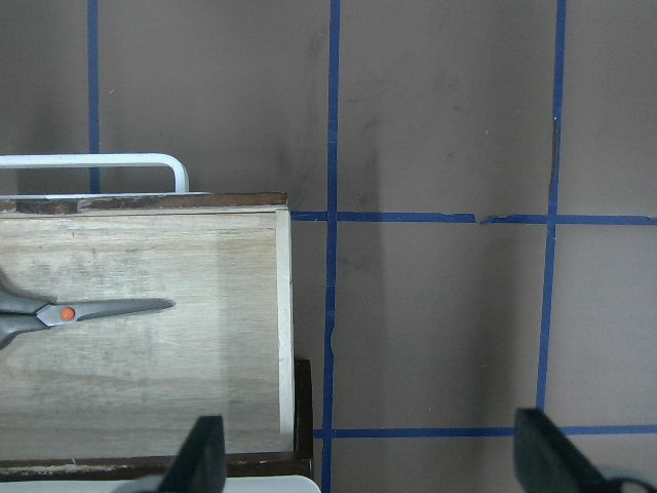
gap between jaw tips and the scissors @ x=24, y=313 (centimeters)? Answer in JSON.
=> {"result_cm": 34.2}
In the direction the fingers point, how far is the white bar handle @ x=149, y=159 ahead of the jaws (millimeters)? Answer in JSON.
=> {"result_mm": 206}
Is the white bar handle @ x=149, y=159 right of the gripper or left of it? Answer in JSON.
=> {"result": "left"}
